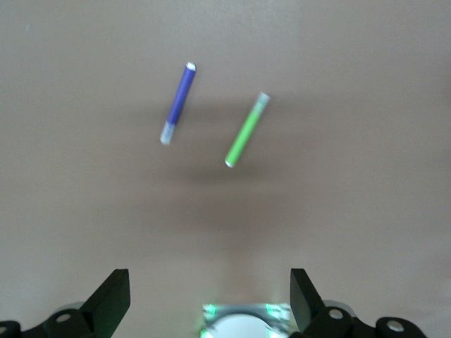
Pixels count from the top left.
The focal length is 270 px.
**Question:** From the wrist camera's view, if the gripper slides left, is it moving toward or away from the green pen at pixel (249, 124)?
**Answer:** away from

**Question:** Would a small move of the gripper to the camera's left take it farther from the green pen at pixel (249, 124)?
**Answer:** yes

